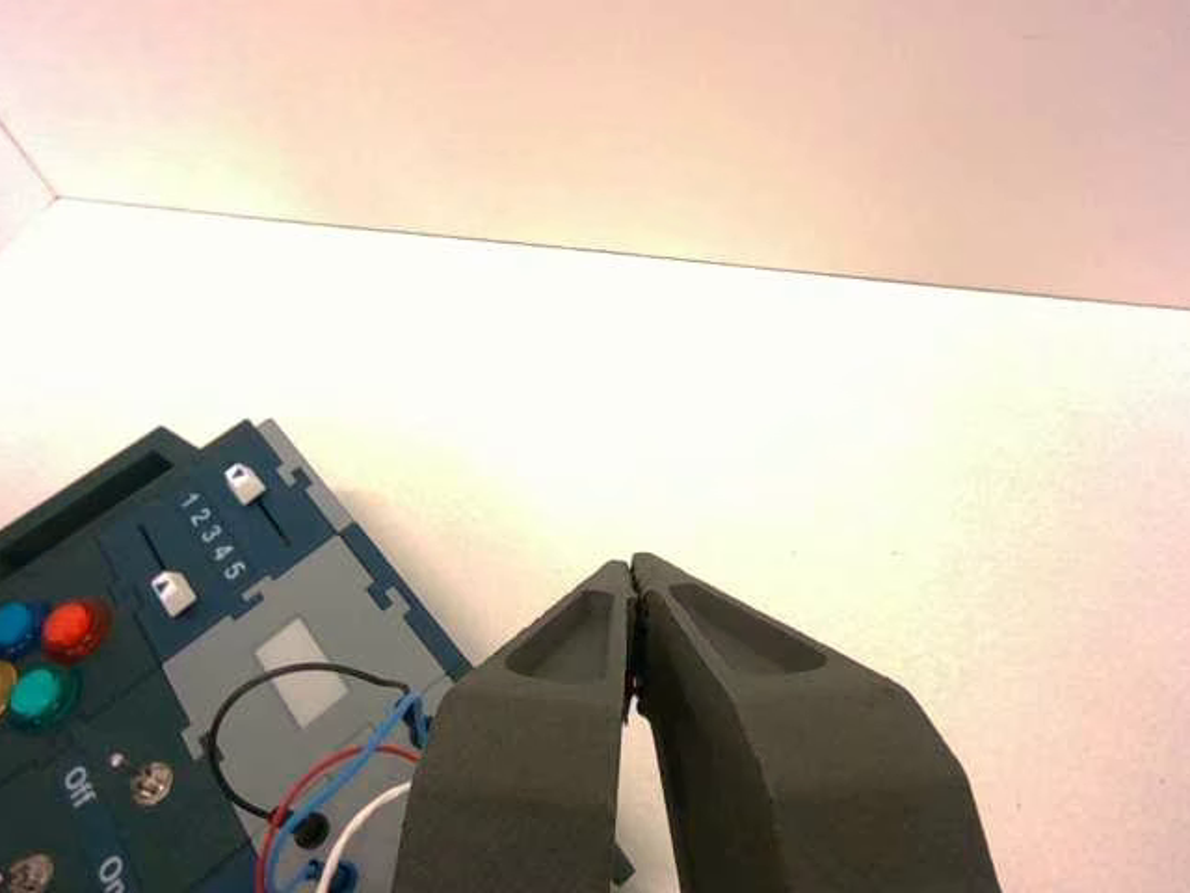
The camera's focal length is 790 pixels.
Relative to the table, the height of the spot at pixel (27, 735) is 0.086 meters.
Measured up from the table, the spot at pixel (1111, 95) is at 0.140 meters.
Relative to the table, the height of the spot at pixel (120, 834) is 0.087 meters.
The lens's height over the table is 0.403 meters.
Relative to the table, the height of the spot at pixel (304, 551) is 0.086 meters.
